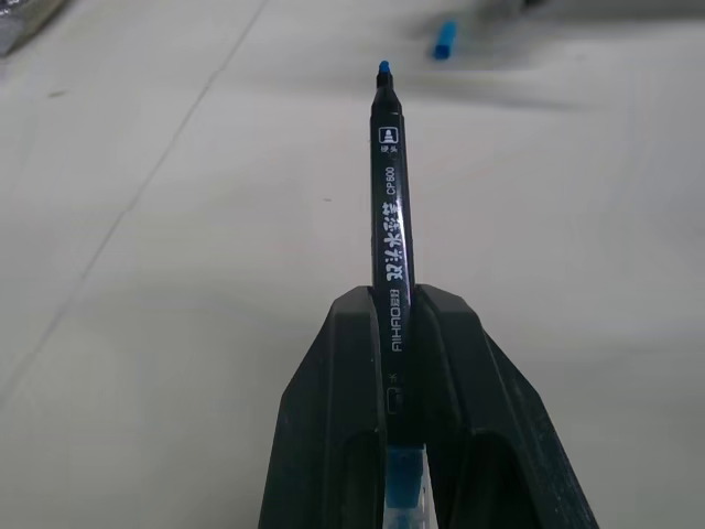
Looking at this photo, would you say the spot at (404, 407) is nearer to the camera than the spot at (122, 251)? Yes
In three-dimensional space, how far apart are the marker at (389, 231) and the spot at (280, 420)? I get 4.8 cm.
Q: distance between the spot at (95, 226) and the spot at (436, 495)? Roughly 22.5 cm in a straight line.
dist the spot at (404, 407) to the spot at (122, 251)? The distance is about 18.6 cm.
Tell me the depth offset from the marker at (389, 231) to the spot at (110, 249). About 12.2 cm further away.
What's the depth of the spot at (436, 495) in this frame? Approximately 6.9 cm.
Depth reading at the spot at (337, 370)? Depth: 6.5 cm.
How far into the scene is the spot at (280, 420), counting from the camera? Depth: 6.3 cm.
